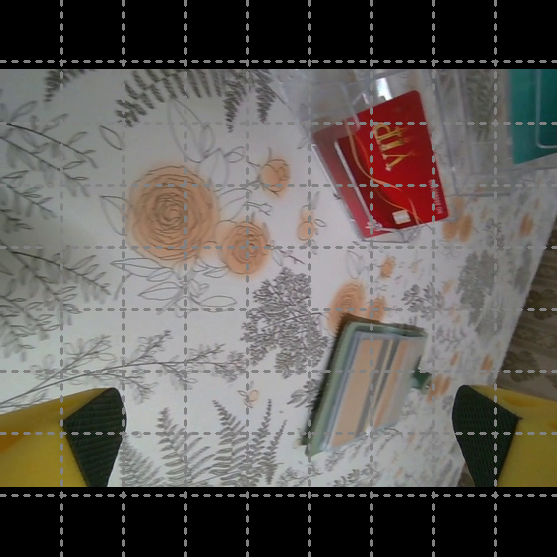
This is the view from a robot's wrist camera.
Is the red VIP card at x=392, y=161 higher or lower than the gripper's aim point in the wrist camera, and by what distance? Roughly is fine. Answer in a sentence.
To line the gripper up with the red VIP card at x=392, y=161 in its own frame, it must move 49 mm up.

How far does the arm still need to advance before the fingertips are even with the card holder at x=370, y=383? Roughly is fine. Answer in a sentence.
Measured along the approach axis, the fingertips are short of the card holder at x=370, y=383 by 141 mm.

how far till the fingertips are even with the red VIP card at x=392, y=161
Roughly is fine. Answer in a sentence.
The approach depth from the fingertips to the red VIP card at x=392, y=161 is about 122 mm.

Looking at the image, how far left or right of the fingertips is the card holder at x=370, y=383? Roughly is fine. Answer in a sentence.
The lateral move that lines the hand up with the card holder at x=370, y=383 is 70 mm right.

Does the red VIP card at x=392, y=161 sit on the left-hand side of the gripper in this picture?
no

